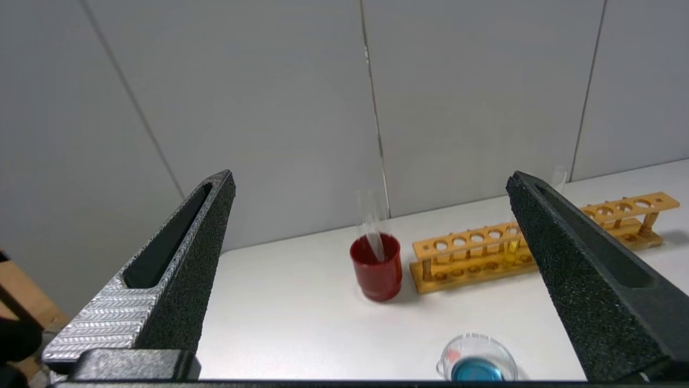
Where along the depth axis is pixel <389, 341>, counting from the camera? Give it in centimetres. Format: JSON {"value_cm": 53}
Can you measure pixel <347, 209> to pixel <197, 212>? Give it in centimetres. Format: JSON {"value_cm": 66}
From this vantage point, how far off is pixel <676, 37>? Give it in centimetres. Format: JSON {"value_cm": 61}
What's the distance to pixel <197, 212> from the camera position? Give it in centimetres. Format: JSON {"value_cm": 10}
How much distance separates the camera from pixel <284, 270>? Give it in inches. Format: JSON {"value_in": 27}
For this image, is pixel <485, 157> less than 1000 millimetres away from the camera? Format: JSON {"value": true}
